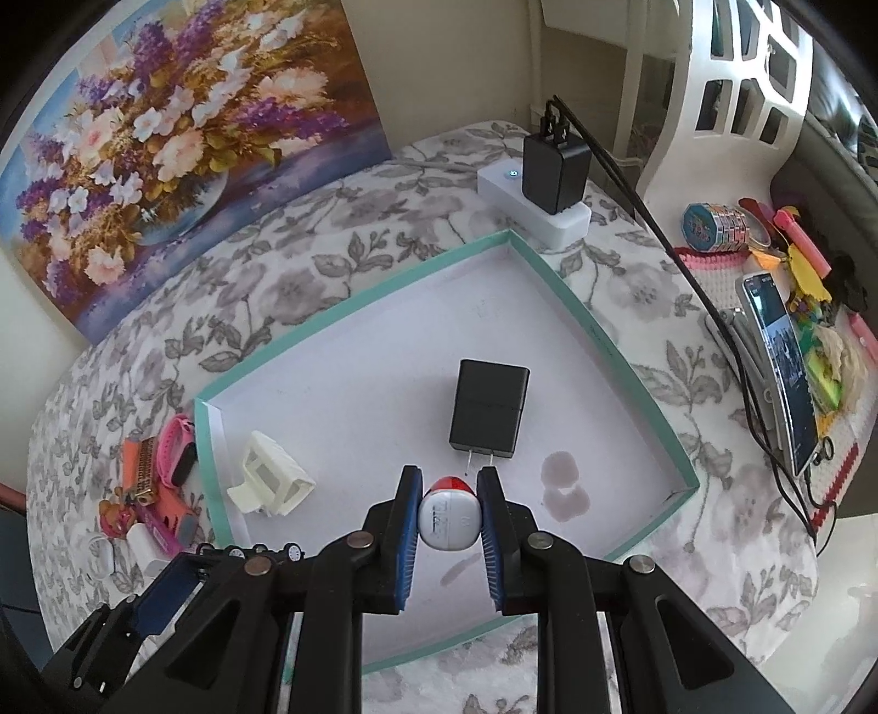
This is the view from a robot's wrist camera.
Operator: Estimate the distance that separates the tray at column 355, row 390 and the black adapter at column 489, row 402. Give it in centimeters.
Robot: 10.1 cm
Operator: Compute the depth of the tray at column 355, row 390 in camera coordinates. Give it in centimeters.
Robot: 23.7 cm
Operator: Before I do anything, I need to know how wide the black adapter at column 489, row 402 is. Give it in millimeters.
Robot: 38 mm
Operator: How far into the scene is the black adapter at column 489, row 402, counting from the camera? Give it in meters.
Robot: 0.190 m
